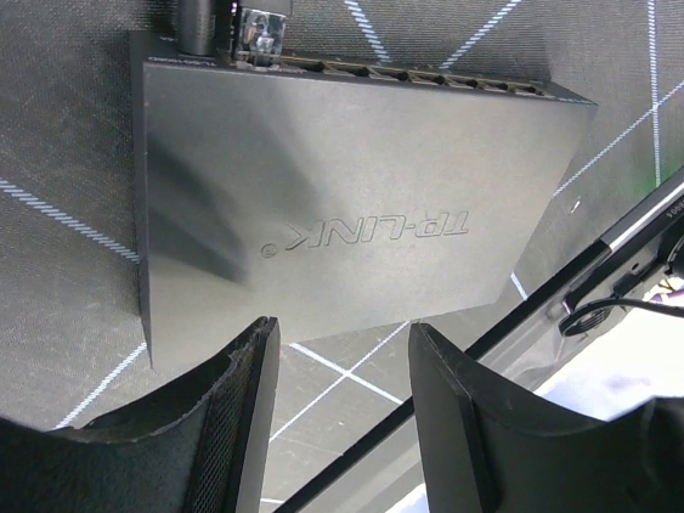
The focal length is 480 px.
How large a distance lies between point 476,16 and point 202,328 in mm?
139

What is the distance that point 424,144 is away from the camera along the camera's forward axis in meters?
0.15

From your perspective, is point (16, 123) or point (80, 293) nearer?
point (16, 123)

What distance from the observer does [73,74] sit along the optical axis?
12.1 centimetres

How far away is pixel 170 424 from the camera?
7.0cm

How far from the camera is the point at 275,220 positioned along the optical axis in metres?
0.14

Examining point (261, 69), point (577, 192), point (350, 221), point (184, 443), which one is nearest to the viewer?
point (184, 443)

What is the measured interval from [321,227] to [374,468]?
0.842 feet

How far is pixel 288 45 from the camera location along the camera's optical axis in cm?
13.9

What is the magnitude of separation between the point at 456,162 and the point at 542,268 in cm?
15.1

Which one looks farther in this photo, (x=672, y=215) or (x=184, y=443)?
(x=672, y=215)

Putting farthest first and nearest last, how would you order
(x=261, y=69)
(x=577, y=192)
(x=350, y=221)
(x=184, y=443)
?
1. (x=577, y=192)
2. (x=350, y=221)
3. (x=261, y=69)
4. (x=184, y=443)

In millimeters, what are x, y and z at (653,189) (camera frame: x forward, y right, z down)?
(283, 189, -41)

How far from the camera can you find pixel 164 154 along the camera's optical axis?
0.383 ft

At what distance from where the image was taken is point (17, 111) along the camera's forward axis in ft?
0.40

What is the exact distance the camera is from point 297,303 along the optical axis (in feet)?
0.56

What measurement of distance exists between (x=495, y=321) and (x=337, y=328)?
0.15 m

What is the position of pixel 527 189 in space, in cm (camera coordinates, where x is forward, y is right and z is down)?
(18.9, 7.4, -2.7)

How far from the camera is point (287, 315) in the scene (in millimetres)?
171

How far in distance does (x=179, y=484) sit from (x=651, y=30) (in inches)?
9.52

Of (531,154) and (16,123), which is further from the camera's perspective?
(531,154)

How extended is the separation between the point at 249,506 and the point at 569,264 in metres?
0.27

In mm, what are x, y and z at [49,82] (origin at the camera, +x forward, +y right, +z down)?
(119, -72, -43)
